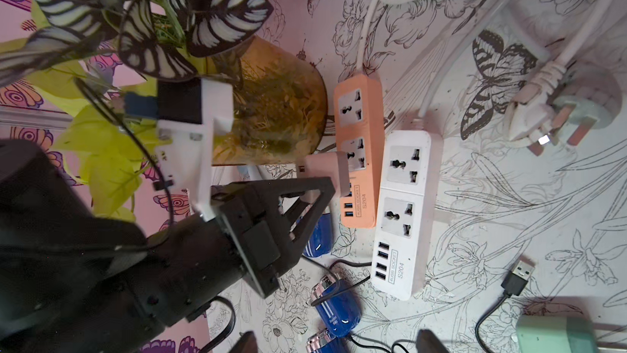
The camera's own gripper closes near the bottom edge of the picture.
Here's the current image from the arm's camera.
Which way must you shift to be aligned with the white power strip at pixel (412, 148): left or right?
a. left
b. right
b. right

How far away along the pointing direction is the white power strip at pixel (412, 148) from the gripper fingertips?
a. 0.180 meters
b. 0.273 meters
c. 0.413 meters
a. 0.180 meters

